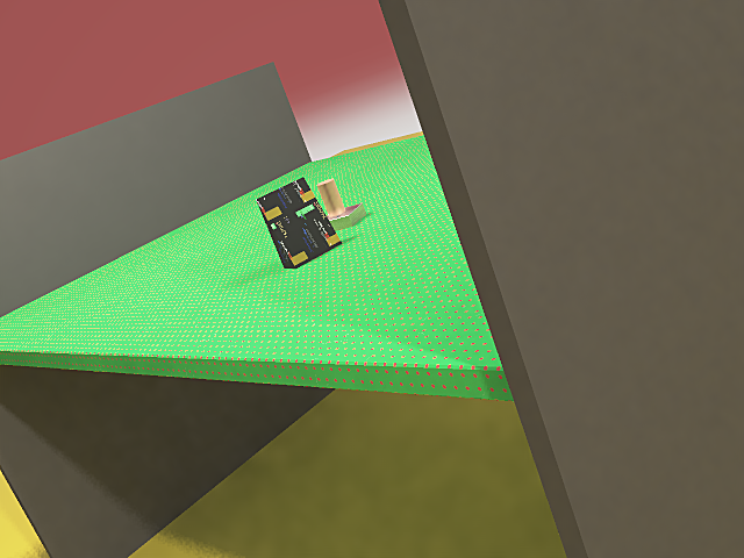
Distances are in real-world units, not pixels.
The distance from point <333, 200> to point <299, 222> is 13.8 cm.
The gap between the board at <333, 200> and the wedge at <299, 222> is 6.9 cm.
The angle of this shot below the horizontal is 16°.
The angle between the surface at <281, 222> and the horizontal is 72°.
